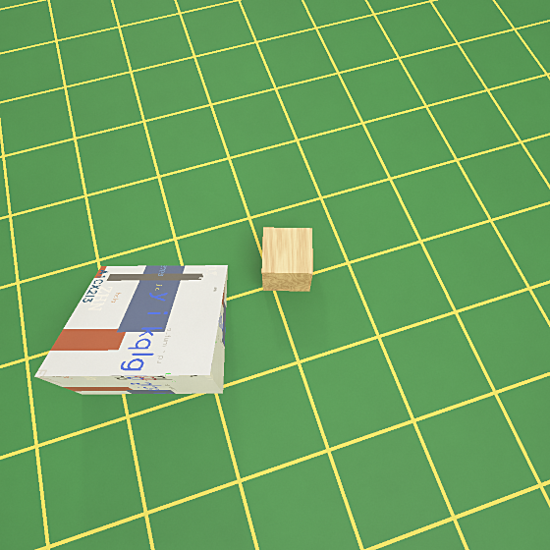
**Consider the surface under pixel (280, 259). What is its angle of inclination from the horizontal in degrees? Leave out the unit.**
0

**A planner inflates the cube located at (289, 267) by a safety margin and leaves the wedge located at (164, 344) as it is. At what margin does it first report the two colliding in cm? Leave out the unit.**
2.3

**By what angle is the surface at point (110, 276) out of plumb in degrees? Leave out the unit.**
55

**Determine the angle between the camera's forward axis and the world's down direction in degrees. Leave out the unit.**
23

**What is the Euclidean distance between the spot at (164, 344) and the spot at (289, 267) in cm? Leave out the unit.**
8.2

